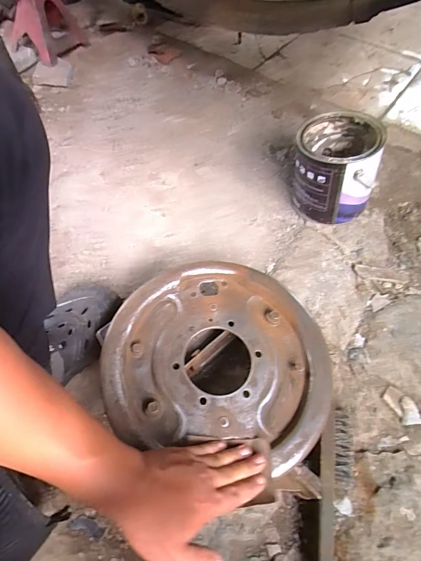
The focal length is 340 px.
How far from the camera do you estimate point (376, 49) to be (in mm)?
939

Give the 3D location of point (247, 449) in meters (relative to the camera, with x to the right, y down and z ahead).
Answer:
(0.043, 0.200, 0.405)

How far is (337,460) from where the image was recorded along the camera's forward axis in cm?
46.1

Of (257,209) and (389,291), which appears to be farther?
(257,209)

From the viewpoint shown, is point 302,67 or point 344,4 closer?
point 344,4

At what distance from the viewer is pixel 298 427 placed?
421 millimetres

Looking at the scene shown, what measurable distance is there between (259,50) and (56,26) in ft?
1.99

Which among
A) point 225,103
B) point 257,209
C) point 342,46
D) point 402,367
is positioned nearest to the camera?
point 402,367

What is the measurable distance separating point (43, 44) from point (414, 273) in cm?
107.9

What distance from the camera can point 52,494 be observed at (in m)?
0.47

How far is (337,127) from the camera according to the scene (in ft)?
2.06

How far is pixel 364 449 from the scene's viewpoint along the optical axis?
0.49 metres

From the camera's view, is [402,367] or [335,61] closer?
[402,367]

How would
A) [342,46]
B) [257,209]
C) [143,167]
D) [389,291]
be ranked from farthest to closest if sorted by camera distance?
[342,46], [143,167], [257,209], [389,291]

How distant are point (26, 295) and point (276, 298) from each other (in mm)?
325

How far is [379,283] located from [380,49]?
72.9cm

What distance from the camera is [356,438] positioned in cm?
49.7

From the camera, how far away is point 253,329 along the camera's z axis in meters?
0.49

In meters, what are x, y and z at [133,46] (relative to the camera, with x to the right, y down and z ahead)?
(-0.220, -0.669, 0.982)

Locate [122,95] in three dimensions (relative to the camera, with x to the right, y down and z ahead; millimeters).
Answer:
(-234, -490, 910)

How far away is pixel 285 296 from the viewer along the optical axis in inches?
19.79

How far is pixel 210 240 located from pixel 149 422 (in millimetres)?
381

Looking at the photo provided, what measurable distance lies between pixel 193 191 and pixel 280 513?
0.60m
